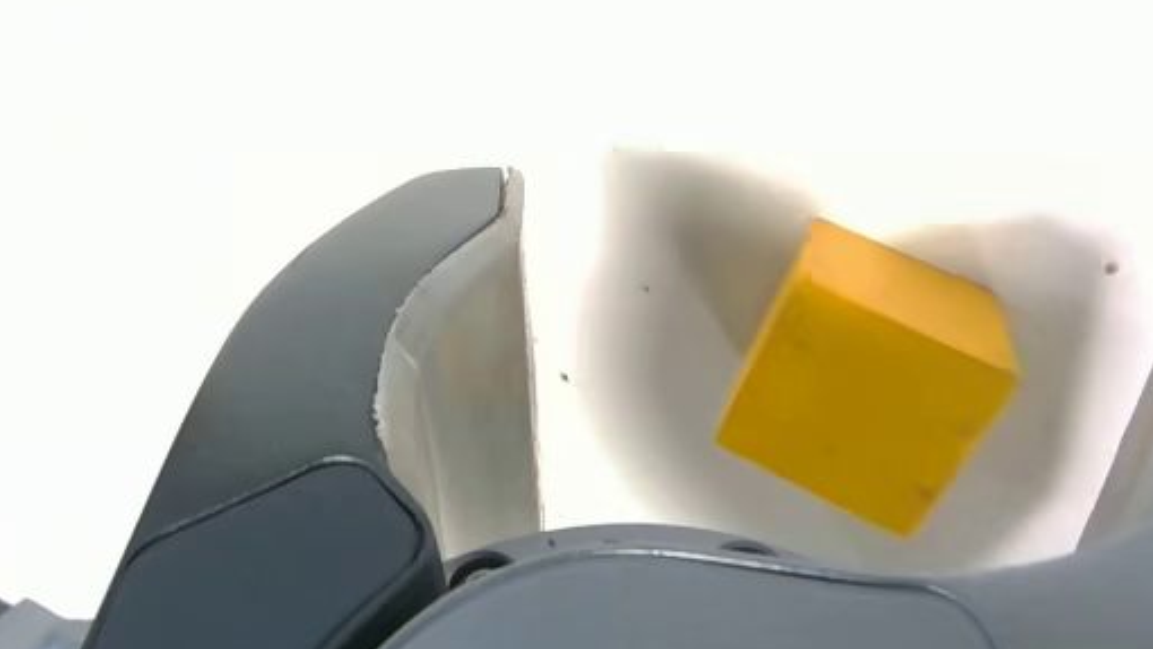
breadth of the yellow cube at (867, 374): 1.6 inches
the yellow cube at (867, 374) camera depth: 6.0 inches
